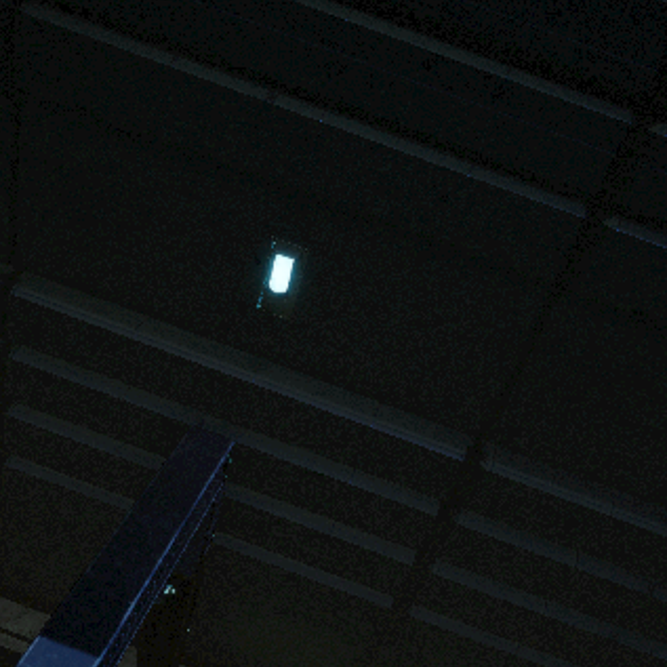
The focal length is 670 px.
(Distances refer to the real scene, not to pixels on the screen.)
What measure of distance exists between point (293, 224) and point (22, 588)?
8185mm

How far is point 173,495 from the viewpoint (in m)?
7.52

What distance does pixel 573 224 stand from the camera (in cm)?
627

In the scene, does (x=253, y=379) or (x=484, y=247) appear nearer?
(x=484, y=247)

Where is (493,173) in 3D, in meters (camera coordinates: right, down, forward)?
(1.54, -1.53, 6.32)

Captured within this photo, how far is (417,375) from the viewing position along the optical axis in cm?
771

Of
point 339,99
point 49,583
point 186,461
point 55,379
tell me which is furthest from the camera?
point 49,583

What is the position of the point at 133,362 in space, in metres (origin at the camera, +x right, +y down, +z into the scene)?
(-2.39, 0.35, 8.35)

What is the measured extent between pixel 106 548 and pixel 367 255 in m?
3.92

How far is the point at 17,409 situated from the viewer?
9.30 metres

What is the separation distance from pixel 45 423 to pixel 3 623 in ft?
13.2

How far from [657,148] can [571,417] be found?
123 inches

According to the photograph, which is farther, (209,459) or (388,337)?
(209,459)

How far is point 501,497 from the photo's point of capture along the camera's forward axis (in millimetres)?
7965

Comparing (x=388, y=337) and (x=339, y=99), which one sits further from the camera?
(x=388, y=337)

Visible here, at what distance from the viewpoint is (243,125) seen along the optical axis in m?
6.63

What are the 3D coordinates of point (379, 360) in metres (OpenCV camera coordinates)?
(0.55, 0.31, 7.74)

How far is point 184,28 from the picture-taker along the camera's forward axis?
635 centimetres

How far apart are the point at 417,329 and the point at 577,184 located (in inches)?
91.0

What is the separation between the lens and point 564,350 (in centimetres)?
711

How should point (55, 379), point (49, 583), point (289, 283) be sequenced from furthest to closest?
point (49, 583) > point (55, 379) > point (289, 283)

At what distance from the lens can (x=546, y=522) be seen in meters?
7.98

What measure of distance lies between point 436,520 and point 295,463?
192 centimetres
